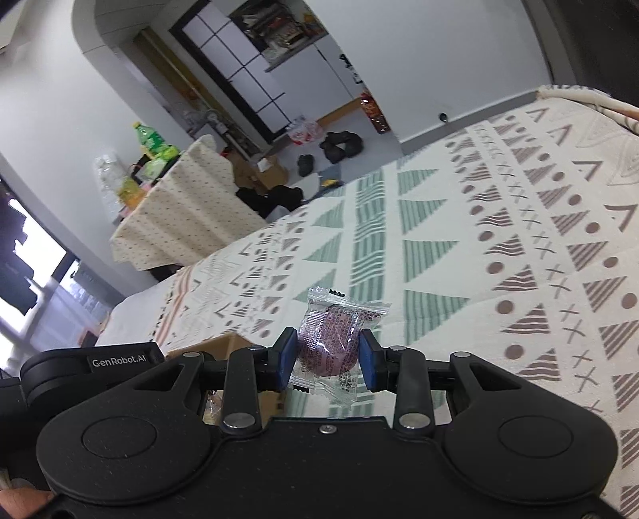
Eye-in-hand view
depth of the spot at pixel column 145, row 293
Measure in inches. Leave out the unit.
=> 38.4
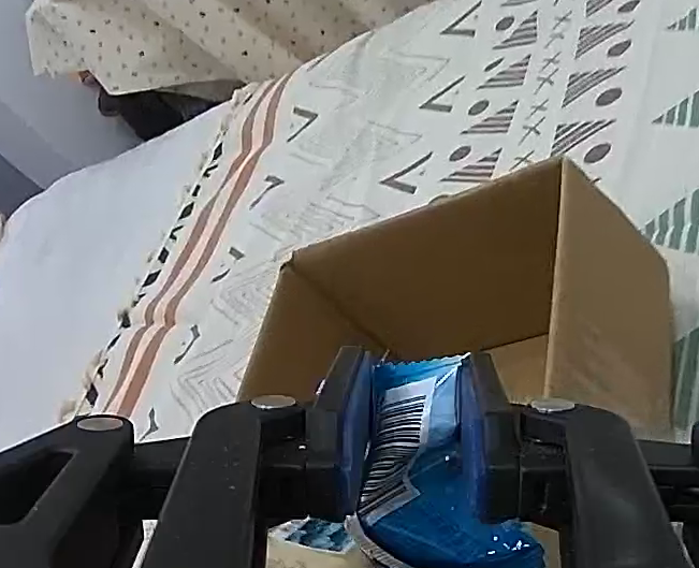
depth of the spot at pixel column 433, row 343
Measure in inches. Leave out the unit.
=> 15.0
